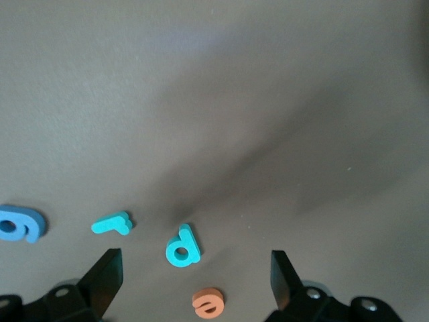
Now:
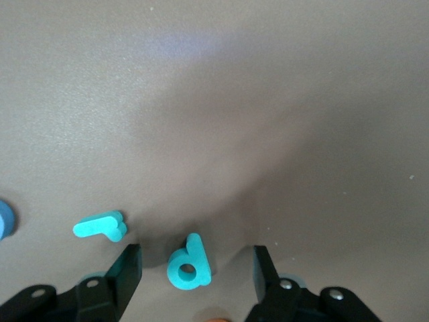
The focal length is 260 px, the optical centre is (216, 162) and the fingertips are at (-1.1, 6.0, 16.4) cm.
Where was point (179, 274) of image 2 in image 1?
[175, 255]
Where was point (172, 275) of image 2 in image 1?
[170, 256]
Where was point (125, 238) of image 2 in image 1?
[132, 231]
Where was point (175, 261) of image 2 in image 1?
[171, 246]
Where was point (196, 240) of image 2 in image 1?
[186, 229]
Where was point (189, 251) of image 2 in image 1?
[181, 237]
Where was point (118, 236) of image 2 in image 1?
[126, 230]
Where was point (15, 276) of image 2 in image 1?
[50, 267]
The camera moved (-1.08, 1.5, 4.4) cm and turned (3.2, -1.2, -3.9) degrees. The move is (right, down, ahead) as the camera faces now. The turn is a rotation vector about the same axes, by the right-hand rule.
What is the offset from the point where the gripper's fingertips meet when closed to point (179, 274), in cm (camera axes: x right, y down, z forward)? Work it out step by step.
Same point in image 1: (175, 255)
Lens distortion: small
Corrected for the turn = (175, 255) rotated by (-3.2, 1.2, 3.9) degrees = (173, 268)
Disparity in x = 173 - 179 = -6 px, too small to triangulate
Estimated depth ≈ 15.2 cm
Right of the camera = (x - centre x) * depth / focal length = (179 - 216) * 15.2 / 260 = -2.2 cm
Down from the camera = (y - centre y) * depth / focal length = (274 - 162) * 15.2 / 260 = 6.5 cm
Offset = (right, down, depth) - fingertips = (-2.2, 6.5, 15.2) - (-1.1, 6.0, 16.4) = (-1.1, 0.5, -1.2) cm
Between the fingers? yes
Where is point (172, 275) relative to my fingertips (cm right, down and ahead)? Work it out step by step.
Same point in image 1: (170, 256)
Lens distortion: small
Corrected for the turn = (170, 256) rotated by (-3.2, 1.2, 3.9) degrees = (168, 269)
Disparity in y = 269 - 275 = -6 px, too small to triangulate
Estimated depth ≈ 15.0 cm
Right of the camera = (x - centre x) * depth / focal length = (172 - 216) * 15.0 / 260 = -2.5 cm
Down from the camera = (y - centre y) * depth / focal length = (275 - 162) * 15.0 / 260 = 6.5 cm
Offset = (right, down, depth) - fingertips = (-2.5, 6.5, 15.0) - (-1.1, 6.0, 16.4) = (-1.4, 0.5, -1.4) cm
Between the fingers? yes
